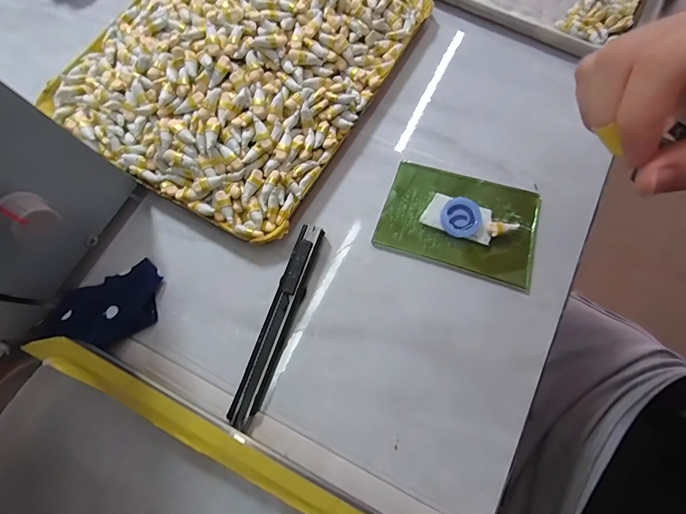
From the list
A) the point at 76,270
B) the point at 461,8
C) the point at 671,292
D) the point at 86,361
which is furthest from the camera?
the point at 671,292

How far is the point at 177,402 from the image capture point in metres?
0.20

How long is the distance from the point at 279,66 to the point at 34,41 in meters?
0.21

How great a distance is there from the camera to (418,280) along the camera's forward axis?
0.24 m

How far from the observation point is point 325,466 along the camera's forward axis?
0.700ft

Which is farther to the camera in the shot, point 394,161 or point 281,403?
point 394,161

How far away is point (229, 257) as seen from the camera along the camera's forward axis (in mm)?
242

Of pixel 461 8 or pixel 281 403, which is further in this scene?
pixel 461 8

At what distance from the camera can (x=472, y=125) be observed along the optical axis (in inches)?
10.23

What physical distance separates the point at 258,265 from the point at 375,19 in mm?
208

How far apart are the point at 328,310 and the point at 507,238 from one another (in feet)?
0.42

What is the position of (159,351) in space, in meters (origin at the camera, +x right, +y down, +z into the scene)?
(-0.112, 0.057, 0.230)

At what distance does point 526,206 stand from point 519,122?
6.8 cm

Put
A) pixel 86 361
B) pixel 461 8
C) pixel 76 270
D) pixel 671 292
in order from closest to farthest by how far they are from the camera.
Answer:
pixel 86 361, pixel 76 270, pixel 461 8, pixel 671 292

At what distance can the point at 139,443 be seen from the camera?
21.7 cm

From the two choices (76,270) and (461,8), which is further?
(461,8)

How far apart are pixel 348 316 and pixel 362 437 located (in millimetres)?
70

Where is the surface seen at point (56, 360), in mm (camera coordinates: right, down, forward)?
(-157, 56, 209)

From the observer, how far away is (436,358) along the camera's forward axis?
0.22m

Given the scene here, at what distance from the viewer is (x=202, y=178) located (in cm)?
23.2

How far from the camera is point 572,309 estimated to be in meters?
0.40

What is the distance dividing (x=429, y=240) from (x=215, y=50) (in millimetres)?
187

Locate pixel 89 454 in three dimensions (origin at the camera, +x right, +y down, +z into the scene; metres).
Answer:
(-0.142, 0.110, 0.216)
